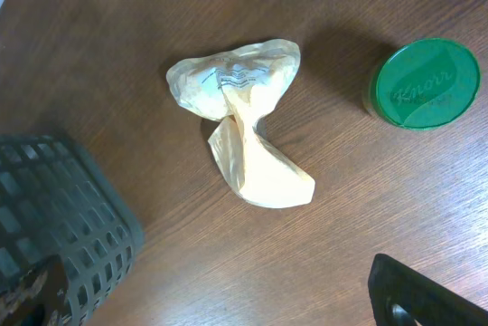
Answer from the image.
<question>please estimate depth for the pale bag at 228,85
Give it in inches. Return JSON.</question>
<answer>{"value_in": 10.6}</answer>
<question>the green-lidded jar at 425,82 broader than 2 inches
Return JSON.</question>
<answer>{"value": true}</answer>
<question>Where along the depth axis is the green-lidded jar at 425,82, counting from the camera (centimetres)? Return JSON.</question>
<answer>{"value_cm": 21.4}</answer>
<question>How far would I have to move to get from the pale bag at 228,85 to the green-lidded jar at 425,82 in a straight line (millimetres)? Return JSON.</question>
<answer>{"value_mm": 155}</answer>
